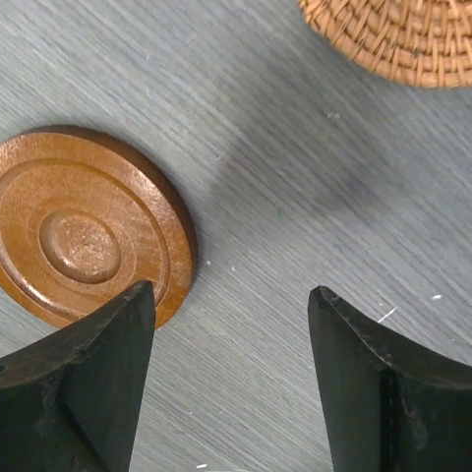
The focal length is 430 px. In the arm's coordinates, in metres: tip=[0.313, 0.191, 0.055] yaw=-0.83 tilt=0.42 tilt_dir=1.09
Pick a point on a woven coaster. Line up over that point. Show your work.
Woven coaster: pixel (430, 43)
Spot straight below the gripper: (246, 236)
Error right in the image ~ 0.059 m
Error up in the image ~ 0.078 m
Image right, in the arm's axes = (cos(yaw), sin(yaw)) = (cos(-0.83), sin(-0.83)) = (0.675, -0.738)
Image up, in the arm's axes = (-sin(yaw), cos(yaw)) = (0.738, 0.675)
Move = error right * image right + error up * image up = 0.059 * (0.675, -0.738) + 0.078 * (0.738, 0.675) = (0.097, 0.009) m
New position = tip + move = (0.313, 0.191) + (0.097, 0.009) = (0.410, 0.200) m
Length of the move = sqrt(0.097**2 + 0.009**2) = 0.097 m
Lined up to begin with (within 0.02 m)? 0.097 >= 0.02, so no
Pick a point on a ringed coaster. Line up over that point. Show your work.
Ringed coaster: pixel (80, 220)
Spot straight below the gripper: (246, 236)
Error right in the image ~ -0.075 m
Error up in the image ~ 0.005 m
Image right, in the arm's axes = (cos(yaw), sin(yaw)) = (cos(-0.83), sin(-0.83)) = (0.675, -0.738)
Image up, in the arm's axes = (-sin(yaw), cos(yaw)) = (0.738, 0.675)
Move = error right * image right + error up * image up = -0.075 * (0.675, -0.738) + 0.005 * (0.738, 0.675) = (-0.047, 0.059) m
New position = tip + move = (0.313, 0.191) + (-0.047, 0.059) = (0.266, 0.250) m
Length of the move = sqrt((-0.047)**2 + 0.059**2) = 0.075 m
Lined up to begin with (within 0.02 m)? 0.075 >= 0.02, so no
